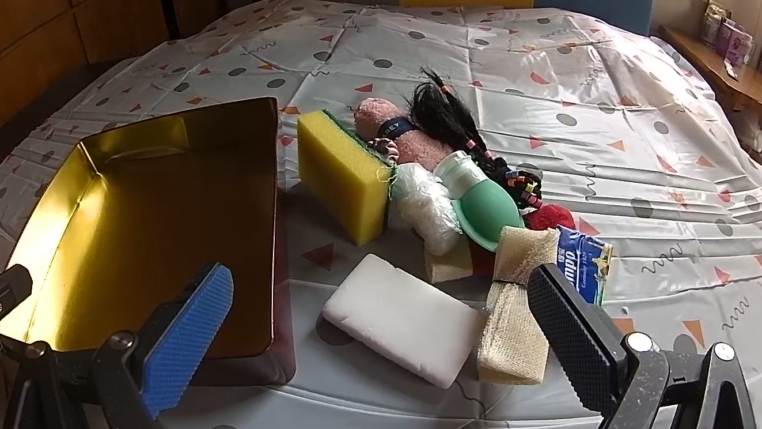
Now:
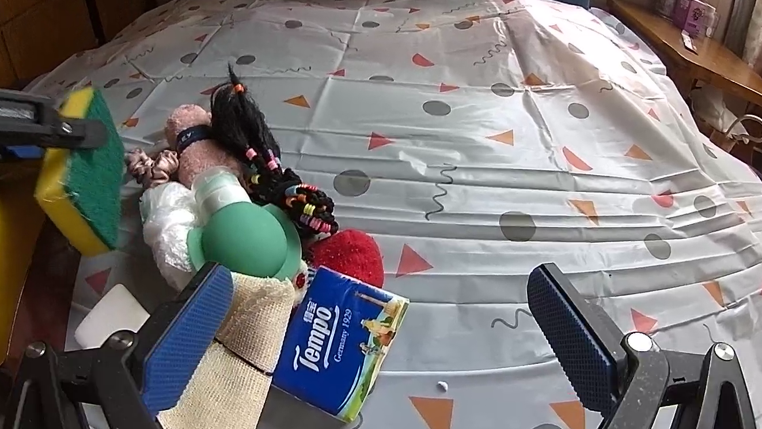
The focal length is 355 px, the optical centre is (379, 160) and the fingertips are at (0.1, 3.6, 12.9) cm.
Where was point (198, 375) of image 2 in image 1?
[507, 308]
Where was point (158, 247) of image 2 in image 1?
[431, 214]
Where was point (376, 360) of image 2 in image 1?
[604, 284]
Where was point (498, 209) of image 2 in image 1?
[628, 196]
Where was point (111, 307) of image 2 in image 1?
[371, 275]
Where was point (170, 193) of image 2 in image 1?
[418, 172]
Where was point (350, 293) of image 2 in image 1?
[582, 241]
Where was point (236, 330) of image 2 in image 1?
[530, 269]
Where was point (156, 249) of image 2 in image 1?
[428, 216]
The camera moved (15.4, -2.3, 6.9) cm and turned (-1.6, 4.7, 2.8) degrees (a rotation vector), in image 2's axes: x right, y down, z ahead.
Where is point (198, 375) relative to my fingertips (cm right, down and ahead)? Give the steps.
In image 1: (507, 308)
Lens distortion: too large to triangulate
Depth by eye ≈ 13.3 cm
Right of the camera ≈ -8.8 cm
Down from the camera ≈ 10.5 cm
Offset = (right, down, depth) - fingertips = (-8.8, 10.5, 13.3) - (0.1, 3.6, 12.9) = (-8.9, 6.9, 0.4) cm
Would the fingertips close on that exact spot? no
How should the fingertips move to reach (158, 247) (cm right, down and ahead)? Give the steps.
In image 1: (431, 214)
Lens distortion: too large to triangulate
Depth by eye ≈ 18.3 cm
Right of the camera ≈ -13.6 cm
Down from the camera ≈ 5.3 cm
Offset = (right, down, depth) - fingertips = (-13.6, 5.3, 18.3) - (0.1, 3.6, 12.9) = (-13.7, 1.7, 5.4) cm
Would the fingertips close on that exact spot? no
